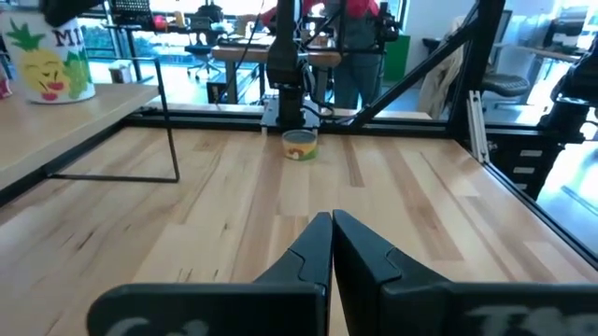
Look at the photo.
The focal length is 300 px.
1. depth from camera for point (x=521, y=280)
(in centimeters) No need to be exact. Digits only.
32
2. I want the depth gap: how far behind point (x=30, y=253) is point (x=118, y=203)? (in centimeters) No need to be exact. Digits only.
9
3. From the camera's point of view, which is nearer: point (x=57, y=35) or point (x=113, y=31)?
point (x=57, y=35)
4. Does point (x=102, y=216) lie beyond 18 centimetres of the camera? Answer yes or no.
yes
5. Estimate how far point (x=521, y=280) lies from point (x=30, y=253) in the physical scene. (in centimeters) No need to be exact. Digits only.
53
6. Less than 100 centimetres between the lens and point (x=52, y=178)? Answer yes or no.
yes
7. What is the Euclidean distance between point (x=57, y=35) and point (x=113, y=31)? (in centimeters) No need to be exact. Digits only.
382
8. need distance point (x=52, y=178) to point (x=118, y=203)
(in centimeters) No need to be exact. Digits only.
14
